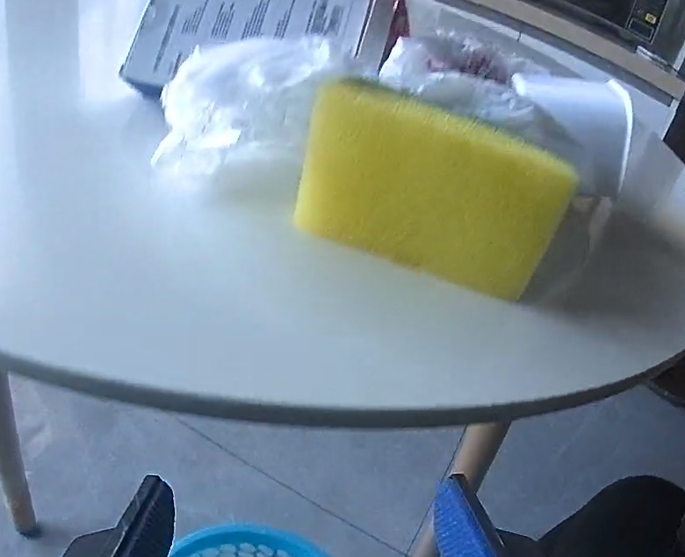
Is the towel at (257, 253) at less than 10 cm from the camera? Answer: No towel in view, so I can't say.
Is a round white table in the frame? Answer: yes
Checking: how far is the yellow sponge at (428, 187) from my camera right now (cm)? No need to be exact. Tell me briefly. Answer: 18 cm or so.
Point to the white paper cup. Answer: (594, 119)
